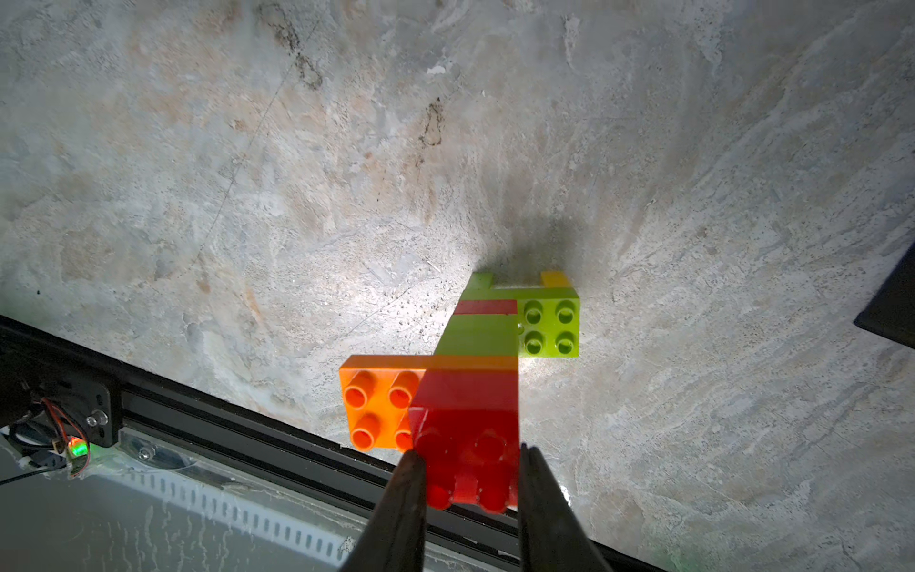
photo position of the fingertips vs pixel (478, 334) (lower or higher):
lower
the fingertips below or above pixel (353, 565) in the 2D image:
above
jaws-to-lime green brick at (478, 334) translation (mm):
right by 4 / up by 8 / forward by 50
